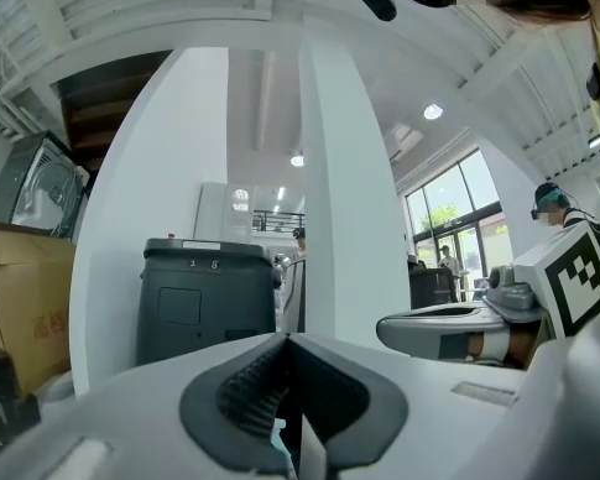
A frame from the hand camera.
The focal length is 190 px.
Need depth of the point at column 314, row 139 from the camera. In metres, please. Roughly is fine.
~0.6 m

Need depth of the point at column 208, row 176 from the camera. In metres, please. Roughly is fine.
~1.9 m

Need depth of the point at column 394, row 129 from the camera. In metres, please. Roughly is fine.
~4.6 m

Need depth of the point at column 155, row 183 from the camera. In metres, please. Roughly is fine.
~0.8 m

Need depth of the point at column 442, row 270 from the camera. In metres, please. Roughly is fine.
~1.2 m

